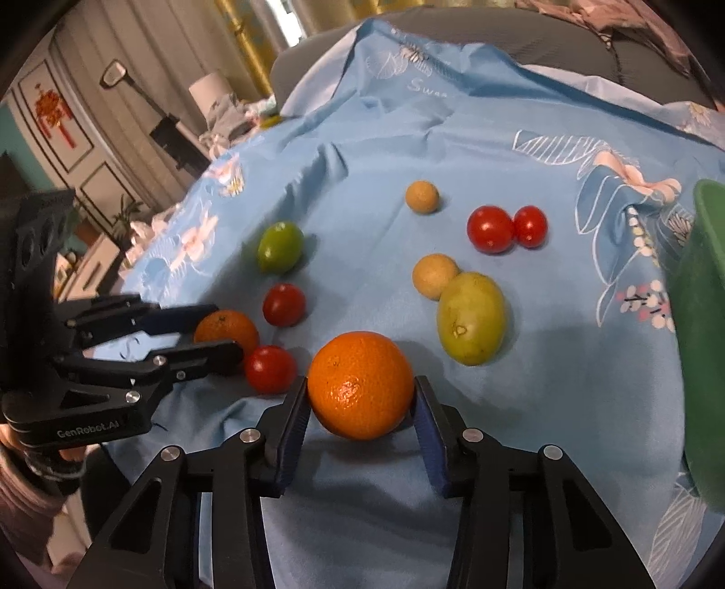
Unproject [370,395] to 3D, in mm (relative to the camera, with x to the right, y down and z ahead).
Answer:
(3, 30, 95)

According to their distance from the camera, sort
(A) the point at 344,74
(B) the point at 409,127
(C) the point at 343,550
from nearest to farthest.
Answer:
1. (C) the point at 343,550
2. (B) the point at 409,127
3. (A) the point at 344,74

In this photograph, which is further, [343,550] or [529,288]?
[529,288]

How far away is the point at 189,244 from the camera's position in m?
0.299

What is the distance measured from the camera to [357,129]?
32.5cm

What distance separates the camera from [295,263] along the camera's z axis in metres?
0.205

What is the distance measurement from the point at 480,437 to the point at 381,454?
5.5 centimetres

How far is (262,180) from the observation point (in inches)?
11.72

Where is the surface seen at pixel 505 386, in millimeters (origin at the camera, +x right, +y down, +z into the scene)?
(68, 36, 117)

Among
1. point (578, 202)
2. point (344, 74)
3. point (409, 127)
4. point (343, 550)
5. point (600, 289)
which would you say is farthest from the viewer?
point (344, 74)

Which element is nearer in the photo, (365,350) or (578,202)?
(365,350)

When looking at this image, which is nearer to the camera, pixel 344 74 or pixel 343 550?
pixel 343 550

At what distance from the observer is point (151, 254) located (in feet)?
1.098

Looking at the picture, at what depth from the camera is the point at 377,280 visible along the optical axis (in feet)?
0.586

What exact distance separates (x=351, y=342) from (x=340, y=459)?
4.7 centimetres

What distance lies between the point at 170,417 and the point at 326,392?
4.40 inches

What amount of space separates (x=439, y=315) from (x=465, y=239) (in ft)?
0.258

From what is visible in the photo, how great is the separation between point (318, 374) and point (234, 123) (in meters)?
0.729

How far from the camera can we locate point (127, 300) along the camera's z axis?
0.144 meters

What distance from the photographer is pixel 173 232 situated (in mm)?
343

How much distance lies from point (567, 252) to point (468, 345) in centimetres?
11.0

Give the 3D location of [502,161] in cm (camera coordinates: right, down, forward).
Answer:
(12.6, -13.3, 19.9)

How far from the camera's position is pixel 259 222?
21.3 cm
